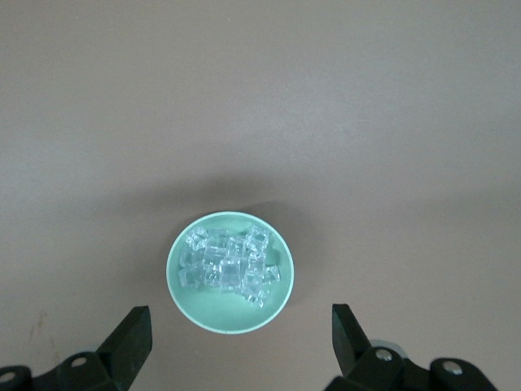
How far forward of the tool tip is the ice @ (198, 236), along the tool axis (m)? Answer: Approx. 0.185m.
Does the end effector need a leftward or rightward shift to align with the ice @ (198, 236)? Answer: Left.
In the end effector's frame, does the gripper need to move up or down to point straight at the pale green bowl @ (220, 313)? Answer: Move down.
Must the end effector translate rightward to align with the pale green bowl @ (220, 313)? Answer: nope
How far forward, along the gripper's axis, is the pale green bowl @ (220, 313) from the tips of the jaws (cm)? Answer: About 18.6cm, forward only.
